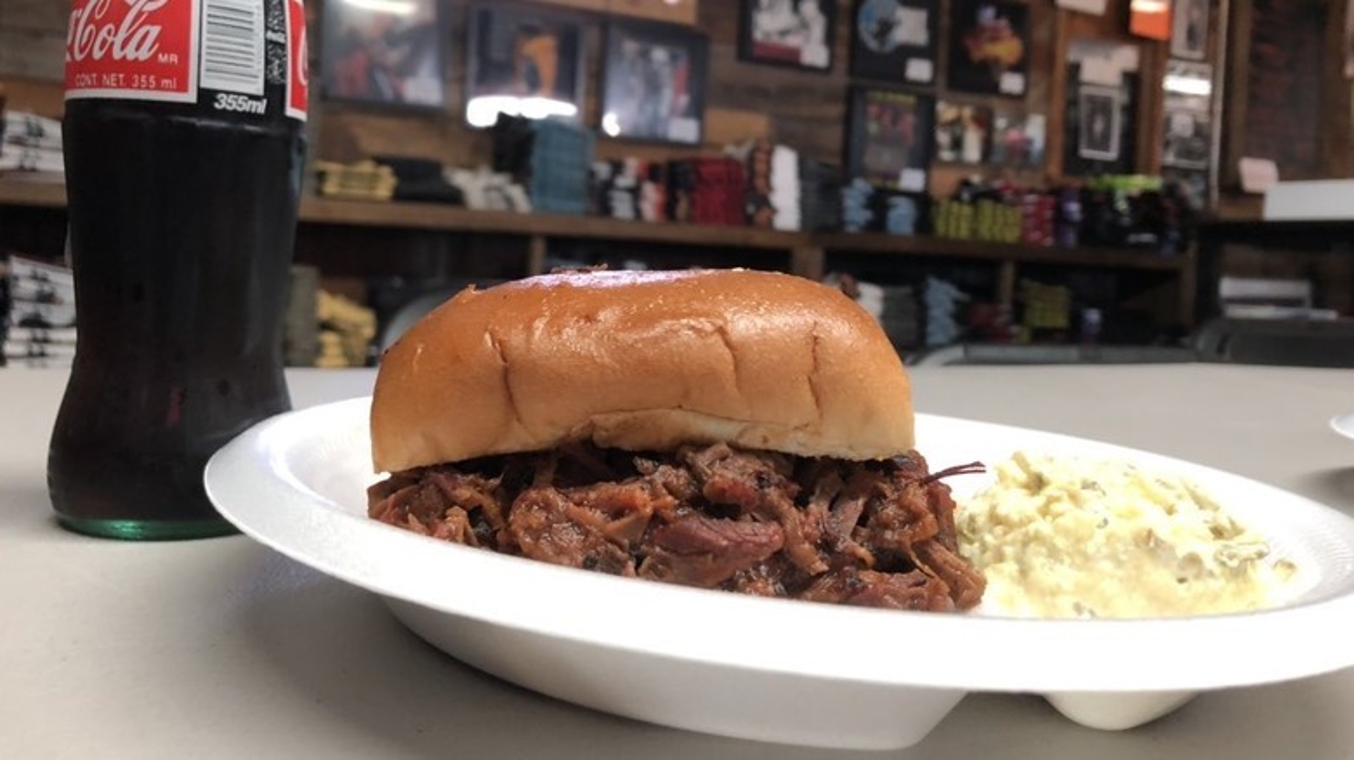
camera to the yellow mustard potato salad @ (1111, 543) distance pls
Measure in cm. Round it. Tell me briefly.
The yellow mustard potato salad @ (1111, 543) lies at roughly 38 centimeters from the camera.
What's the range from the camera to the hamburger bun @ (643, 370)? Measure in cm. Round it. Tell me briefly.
The hamburger bun @ (643, 370) has a depth from the camera of 39 centimeters.
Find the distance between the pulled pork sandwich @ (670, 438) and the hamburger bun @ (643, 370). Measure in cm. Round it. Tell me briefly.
The distance separating the pulled pork sandwich @ (670, 438) and the hamburger bun @ (643, 370) is roughly 2 centimeters.
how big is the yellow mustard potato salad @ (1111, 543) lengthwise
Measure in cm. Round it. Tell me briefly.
The estimated length of the yellow mustard potato salad @ (1111, 543) is 7 centimeters.
